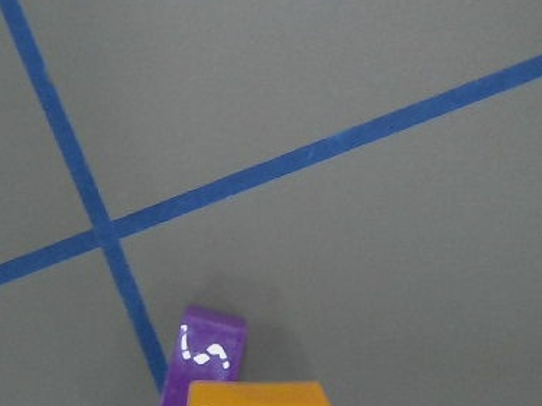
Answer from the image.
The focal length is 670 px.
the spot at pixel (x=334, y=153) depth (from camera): 328 mm.
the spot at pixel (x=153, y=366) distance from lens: 334 mm.
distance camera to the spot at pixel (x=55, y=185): 327 mm.
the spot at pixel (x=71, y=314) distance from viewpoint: 331 mm.
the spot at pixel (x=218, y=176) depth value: 328 mm.
